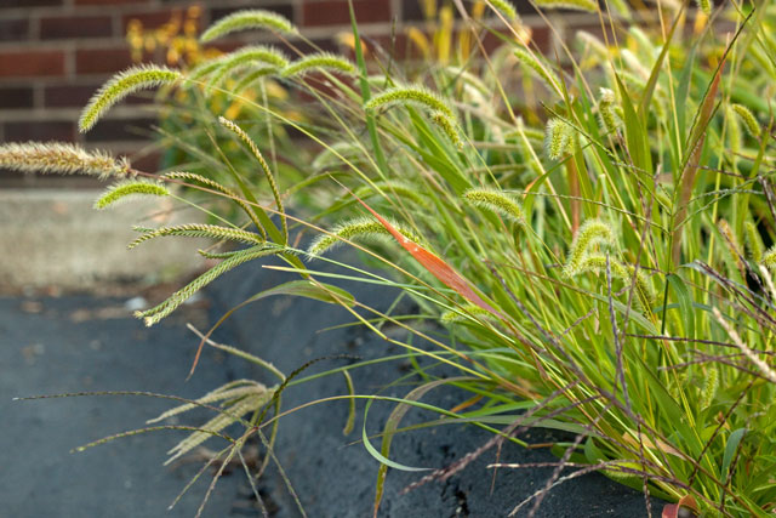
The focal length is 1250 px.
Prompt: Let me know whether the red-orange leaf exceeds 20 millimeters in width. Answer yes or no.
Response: no

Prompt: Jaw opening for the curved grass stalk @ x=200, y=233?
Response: Around 7 millimeters across.

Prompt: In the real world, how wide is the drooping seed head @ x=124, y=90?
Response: Something like 13 millimeters.

